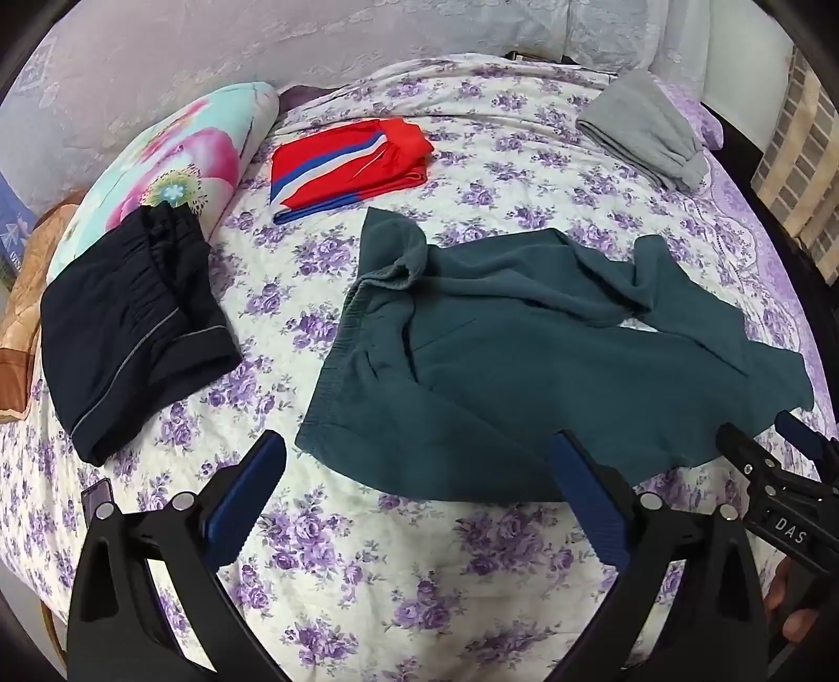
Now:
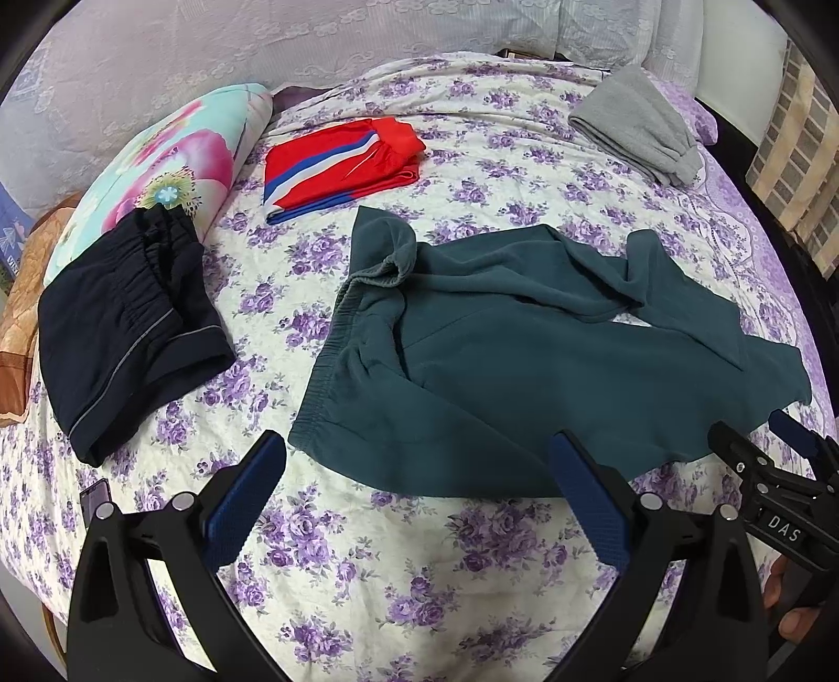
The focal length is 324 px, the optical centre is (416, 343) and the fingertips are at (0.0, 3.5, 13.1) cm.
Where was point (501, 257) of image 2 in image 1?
[510, 260]
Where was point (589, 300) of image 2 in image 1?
[597, 305]
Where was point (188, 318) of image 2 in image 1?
[193, 318]
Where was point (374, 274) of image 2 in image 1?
[384, 276]
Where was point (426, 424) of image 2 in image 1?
[433, 427]
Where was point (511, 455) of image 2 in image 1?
[518, 458]
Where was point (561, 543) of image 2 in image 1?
[567, 547]
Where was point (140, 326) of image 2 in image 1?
[145, 325]
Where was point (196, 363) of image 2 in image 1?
[201, 363]
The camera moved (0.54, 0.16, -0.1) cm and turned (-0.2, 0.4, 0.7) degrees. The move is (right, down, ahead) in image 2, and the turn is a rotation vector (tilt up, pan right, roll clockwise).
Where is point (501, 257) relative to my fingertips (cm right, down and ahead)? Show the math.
Same point in image 1: (510, 260)
Lens distortion: small
Without the rotation = (510, 260) rotated by (0.2, -0.4, -0.7) degrees = (507, 258)
Parallax in x = 507 − 501 = 6 px, too small to triangulate
Depth ≈ 30.0 cm
Right of the camera ≈ 8.3 cm
Down from the camera ≈ -8.4 cm
From the fingertips = (right, down, depth) − fingertips = (8.3, -8.4, 30.0) − (0.0, 3.5, 13.1) = (8.3, -11.9, 16.9) cm
Would closing now pinch that exact spot? no
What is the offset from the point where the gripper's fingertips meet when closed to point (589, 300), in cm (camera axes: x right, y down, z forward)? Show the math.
Same point in image 1: (597, 305)
Lens distortion: too large to triangulate
Depth ≈ 27.7 cm
Right of the camera ≈ 16.6 cm
Down from the camera ≈ -4.1 cm
From the fingertips = (right, down, depth) − fingertips = (16.6, -4.1, 27.7) − (0.0, 3.5, 13.1) = (16.6, -7.6, 14.6) cm
Would closing now pinch that exact spot? no
